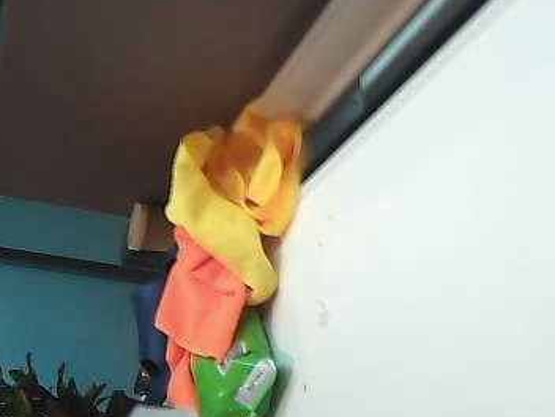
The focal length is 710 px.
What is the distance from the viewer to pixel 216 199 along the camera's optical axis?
2.676 feet

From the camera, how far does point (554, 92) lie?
18.11 inches

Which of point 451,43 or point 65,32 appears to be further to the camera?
point 65,32

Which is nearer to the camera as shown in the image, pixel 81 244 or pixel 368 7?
pixel 368 7

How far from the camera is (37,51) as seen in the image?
765mm

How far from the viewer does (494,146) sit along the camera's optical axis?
504 mm

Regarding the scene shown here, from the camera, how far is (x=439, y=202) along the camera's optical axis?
552mm

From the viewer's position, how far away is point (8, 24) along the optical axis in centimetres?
72.5

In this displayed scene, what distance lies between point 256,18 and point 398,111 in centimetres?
19.4

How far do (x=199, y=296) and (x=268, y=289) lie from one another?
8.8 centimetres

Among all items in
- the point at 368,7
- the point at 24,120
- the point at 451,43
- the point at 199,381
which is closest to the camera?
the point at 451,43

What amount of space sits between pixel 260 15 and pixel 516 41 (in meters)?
0.30

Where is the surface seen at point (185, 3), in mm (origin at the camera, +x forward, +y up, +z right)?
(708, 206, -93)

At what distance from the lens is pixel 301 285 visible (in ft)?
2.46

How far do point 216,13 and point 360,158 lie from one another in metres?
0.21

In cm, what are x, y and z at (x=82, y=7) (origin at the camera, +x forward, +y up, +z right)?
(70.5, 20.3, -19.6)

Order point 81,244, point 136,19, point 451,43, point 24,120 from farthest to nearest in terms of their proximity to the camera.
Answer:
point 81,244 → point 24,120 → point 136,19 → point 451,43

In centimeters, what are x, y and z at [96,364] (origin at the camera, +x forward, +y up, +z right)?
(300.2, -64.8, -75.5)

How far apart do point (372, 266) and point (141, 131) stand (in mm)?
411

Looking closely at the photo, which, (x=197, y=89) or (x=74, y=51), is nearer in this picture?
(x=74, y=51)

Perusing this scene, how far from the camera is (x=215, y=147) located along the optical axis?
0.85 m

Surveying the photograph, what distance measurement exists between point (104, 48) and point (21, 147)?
9.80 inches

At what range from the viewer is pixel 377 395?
0.59 metres
